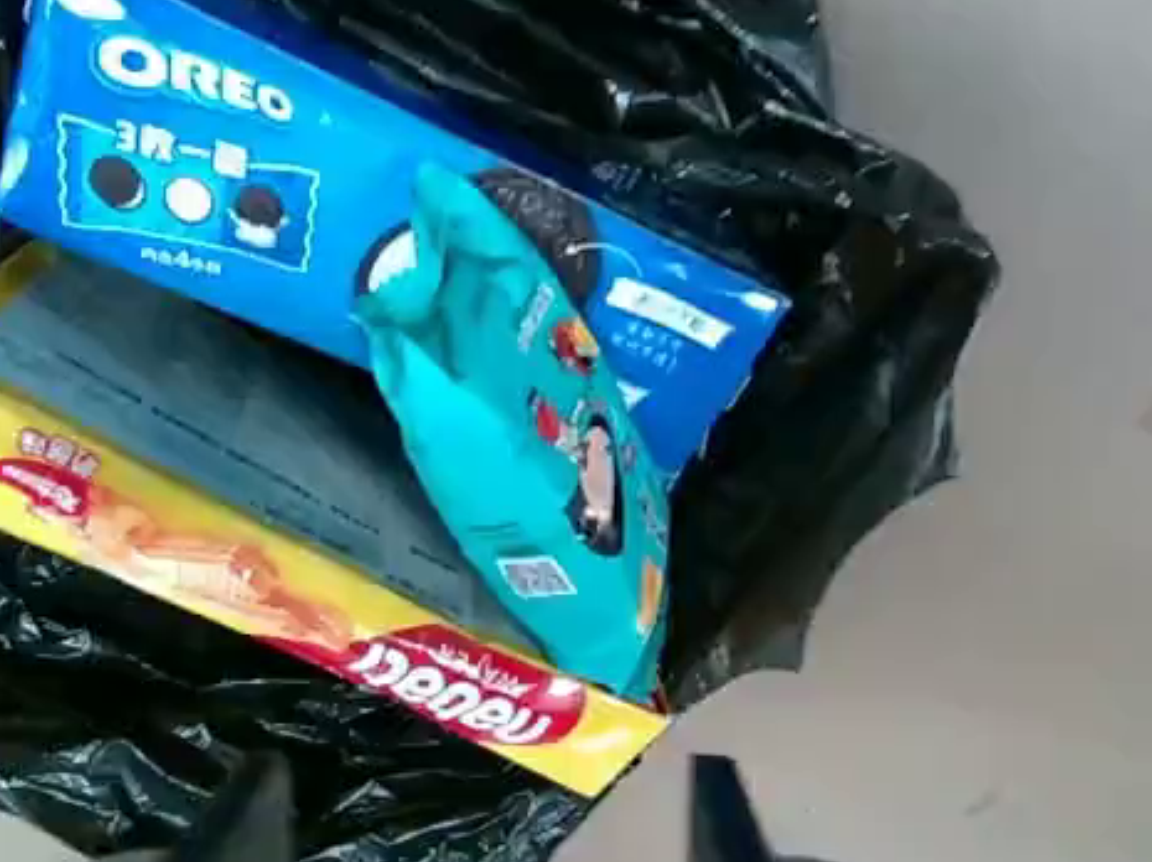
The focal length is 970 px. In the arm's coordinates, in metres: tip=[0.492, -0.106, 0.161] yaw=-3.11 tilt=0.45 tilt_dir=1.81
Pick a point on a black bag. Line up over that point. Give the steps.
Black bag: at (618, 18)
Spot straight below the gripper: (478, 544)
Error right in the picture: about 0.035 m
Error up in the picture: about 0.100 m
Picture right, in the arm's axes = (cos(yaw), sin(yaw)) = (cos(-3.11), sin(-3.11)) = (-1.000, -0.032)
Picture up, in the arm's axes = (-sin(yaw), cos(yaw)) = (0.032, -1.000)
Move = error right * picture right + error up * picture up = 0.035 * (-1.000, -0.032) + 0.100 * (0.032, -1.000) = (-0.032, -0.101) m
Target = tip + move = (0.492, -0.106) + (-0.032, -0.101) = (0.460, -0.207) m
Length of the move = sqrt((-0.032)^2 + (-0.101)^2) = 0.106 m
Lined up before moving (within 0.02 m)? 0.106 >= 0.02, so no
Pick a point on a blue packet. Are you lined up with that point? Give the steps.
Blue packet: at (199, 144)
Spot straight below the gripper: (478, 544)
Error right in the picture: about -0.054 m
Error up in the picture: about 0.079 m
Picture right, in the arm's axes = (cos(yaw), sin(yaw)) = (cos(-3.11), sin(-3.11)) = (-1.000, -0.032)
Picture up, in the arm's axes = (-sin(yaw), cos(yaw)) = (0.032, -1.000)
Move = error right * picture right + error up * picture up = -0.054 * (-1.000, -0.032) + 0.079 * (0.032, -1.000) = (0.057, -0.077) m
Target = tip + move = (0.492, -0.106) + (0.057, -0.077) = (0.549, -0.183) m
Length of the move = sqrt(0.057^2 + (-0.077)^2) = 0.096 m
Lined up (within 0.02 m)? 0.096 >= 0.02, so no
